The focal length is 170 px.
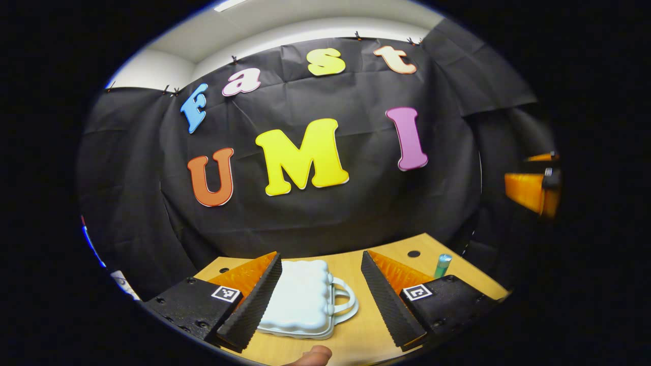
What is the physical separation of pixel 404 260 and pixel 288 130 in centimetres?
72.3

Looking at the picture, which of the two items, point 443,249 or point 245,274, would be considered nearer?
point 245,274

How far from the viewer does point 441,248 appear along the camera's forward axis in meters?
0.47

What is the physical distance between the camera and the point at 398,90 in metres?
0.57

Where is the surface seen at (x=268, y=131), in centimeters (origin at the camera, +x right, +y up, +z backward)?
(-23.4, 24.9, -60.7)

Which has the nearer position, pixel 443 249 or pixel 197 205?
pixel 443 249

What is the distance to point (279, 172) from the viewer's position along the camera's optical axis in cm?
61.6

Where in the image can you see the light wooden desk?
(366, 335)

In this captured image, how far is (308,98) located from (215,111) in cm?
49.4

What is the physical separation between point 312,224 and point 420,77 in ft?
3.11

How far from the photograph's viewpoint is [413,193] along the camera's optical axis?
1.987 ft

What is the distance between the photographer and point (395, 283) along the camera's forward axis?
0.08 m

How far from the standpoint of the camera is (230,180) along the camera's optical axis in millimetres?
627

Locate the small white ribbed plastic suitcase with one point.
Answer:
(300,300)

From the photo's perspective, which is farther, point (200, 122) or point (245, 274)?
point (200, 122)

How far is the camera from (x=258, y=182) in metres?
0.62

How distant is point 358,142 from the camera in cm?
59.7

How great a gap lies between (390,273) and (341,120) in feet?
2.03

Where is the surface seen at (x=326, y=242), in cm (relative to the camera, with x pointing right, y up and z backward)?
(0.9, -27.6, -63.7)
